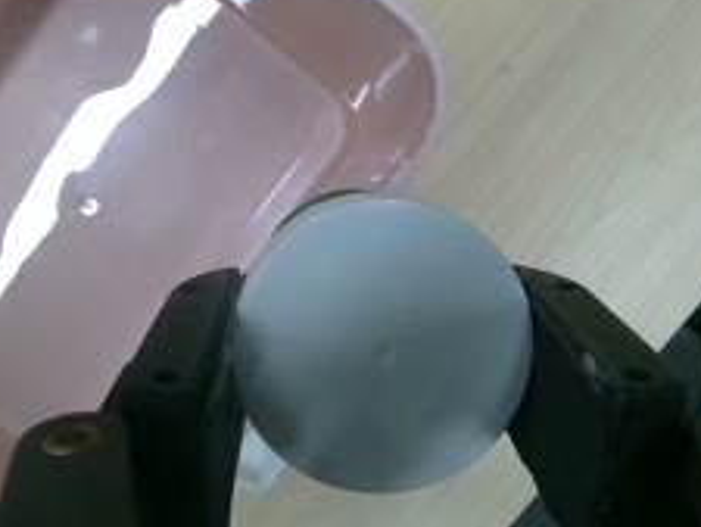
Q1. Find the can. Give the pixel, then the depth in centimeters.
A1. (381, 344), 9 centimetres

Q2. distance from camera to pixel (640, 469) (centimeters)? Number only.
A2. 8

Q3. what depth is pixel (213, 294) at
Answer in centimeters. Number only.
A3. 10

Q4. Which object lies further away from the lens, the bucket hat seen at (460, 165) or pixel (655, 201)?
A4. Not in this picture.

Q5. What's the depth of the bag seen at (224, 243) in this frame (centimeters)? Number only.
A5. Bag not found.

